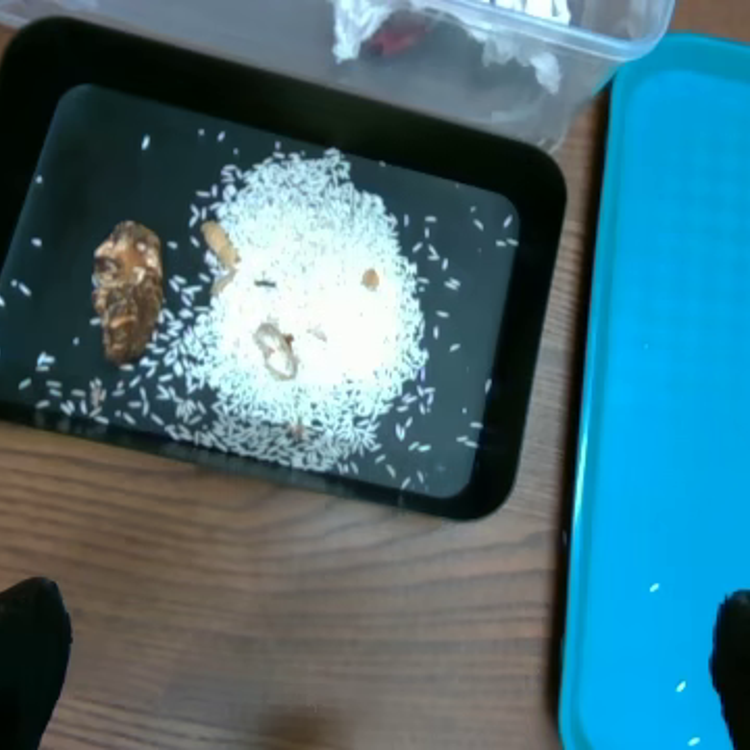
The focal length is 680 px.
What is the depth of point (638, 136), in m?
0.384
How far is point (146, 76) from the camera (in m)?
0.331
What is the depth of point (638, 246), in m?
0.373
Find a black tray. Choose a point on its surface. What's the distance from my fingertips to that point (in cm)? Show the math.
Where the fingertips would meet: pixel (387, 616), depth ≈ 9.5 cm
Black tray: pixel (96, 90), depth ≈ 34.3 cm
Ahead = object depth - fingertip depth = 34.3 - 9.5 = 24.8 cm
Right of the fingertips ≈ -15.1 cm
Down from the fingertips ≈ -18.0 cm
Straight-line distance = sqrt(ahead^2 + right^2 + down^2) = sqrt(24.8^2 + (-15.1)^2 + (-18.0)^2) = 34.2 cm
